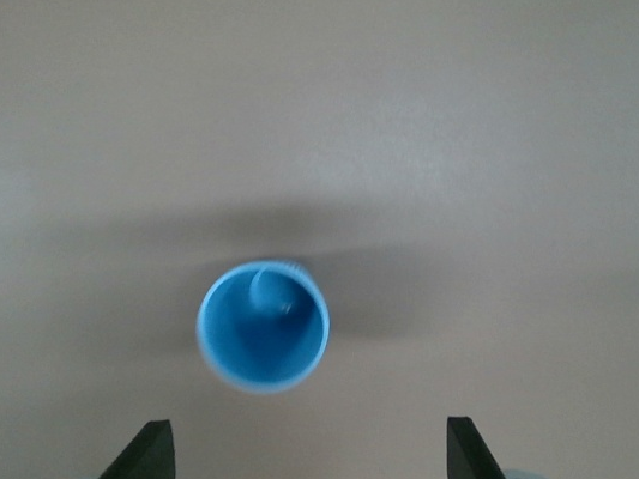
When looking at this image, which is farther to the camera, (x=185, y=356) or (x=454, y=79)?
(x=185, y=356)

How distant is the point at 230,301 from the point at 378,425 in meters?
0.179

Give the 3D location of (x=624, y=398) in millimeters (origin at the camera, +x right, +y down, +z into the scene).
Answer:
(278, 145, 402)

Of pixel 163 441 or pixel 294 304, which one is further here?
pixel 294 304

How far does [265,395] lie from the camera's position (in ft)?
1.342

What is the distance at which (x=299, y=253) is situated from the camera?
0.396 m

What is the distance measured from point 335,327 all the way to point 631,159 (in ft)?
0.951

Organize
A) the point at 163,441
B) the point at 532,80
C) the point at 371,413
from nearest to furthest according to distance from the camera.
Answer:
the point at 163,441 < the point at 532,80 < the point at 371,413

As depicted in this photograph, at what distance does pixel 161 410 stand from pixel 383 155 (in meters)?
0.296

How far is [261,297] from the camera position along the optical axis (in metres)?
0.396

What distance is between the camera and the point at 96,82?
0.386 meters

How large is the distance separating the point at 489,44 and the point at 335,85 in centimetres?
13.0

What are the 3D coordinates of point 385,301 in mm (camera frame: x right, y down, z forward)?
(57, 54, 398)

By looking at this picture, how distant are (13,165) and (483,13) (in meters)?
0.404

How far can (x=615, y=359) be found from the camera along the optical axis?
0.398 meters

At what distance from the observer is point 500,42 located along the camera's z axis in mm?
375

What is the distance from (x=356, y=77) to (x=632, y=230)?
270 millimetres

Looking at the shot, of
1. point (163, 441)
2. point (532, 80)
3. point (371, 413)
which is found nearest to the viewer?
point (163, 441)

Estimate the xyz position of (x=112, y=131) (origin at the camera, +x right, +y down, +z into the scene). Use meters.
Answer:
(-0.170, -0.089, 0.390)

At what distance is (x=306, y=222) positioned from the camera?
394 mm

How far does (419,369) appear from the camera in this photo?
404 mm

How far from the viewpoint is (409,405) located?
40.7cm
